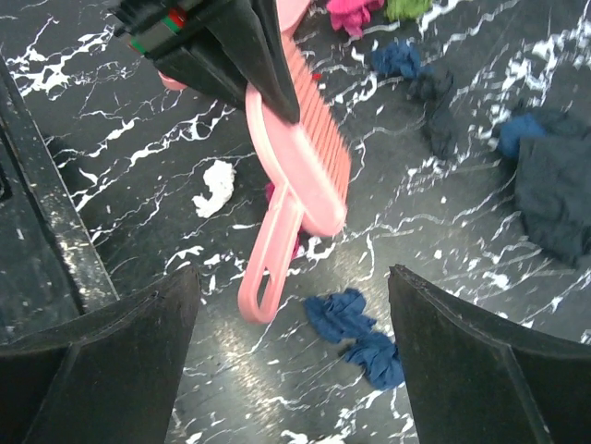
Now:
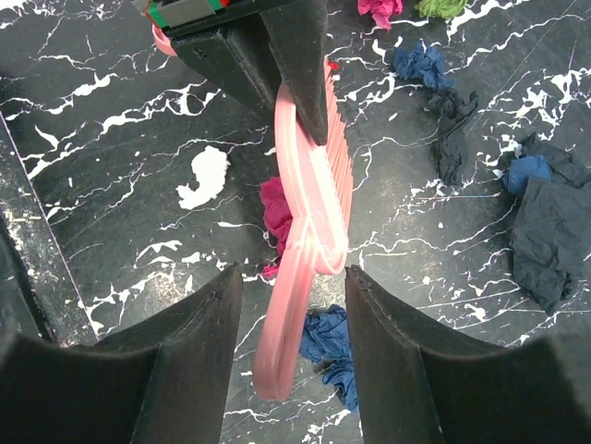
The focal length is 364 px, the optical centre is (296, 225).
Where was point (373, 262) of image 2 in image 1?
[381, 243]
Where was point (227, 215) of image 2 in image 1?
[240, 218]
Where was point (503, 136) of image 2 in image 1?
[492, 109]
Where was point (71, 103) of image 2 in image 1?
[105, 146]
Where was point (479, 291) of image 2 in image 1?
[496, 259]
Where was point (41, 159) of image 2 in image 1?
[85, 194]
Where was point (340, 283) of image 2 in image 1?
[351, 267]
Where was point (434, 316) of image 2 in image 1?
[452, 289]
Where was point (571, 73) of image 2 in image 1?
[552, 38]
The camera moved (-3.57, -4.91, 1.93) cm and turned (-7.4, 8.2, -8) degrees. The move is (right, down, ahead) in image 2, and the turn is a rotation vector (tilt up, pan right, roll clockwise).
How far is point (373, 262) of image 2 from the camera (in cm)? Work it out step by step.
Match in image 1: (381, 243)
Lens distortion: small
Without the rotation = (381, 243) rotated by (7.4, -8.2, 8) degrees = (328, 204)
Parallax in y = 204 − 262 = -58 px
Pixels from centre = 204 − 225 = -21 px
Depth = (focal length × move down − pixels from centre × move ahead) / parallax = (364 × (-4.91) − (-21) × 1.93) / (-58) = (-1787.24 − (-40.53)) / (-58) = -1746.71 / (-58) = 30.1 cm
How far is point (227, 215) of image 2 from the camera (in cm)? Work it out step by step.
Match in image 1: (240, 218)
Lens distortion: small
Without the rotation = (240, 218) rotated by (7.4, -8.2, 8) degrees = (189, 158)
Parallax in y = 158 − 215 = -57 px
Pixels from centre = 158 − 225 = -67 px
Depth = (focal length × move down − pixels from centre × move ahead) / parallax = (364 × (-4.91) − (-67) × 1.93) / (-57) = (-1787.24 − (-129.31)) / (-57) = -1657.93 / (-57) = 29.1 cm
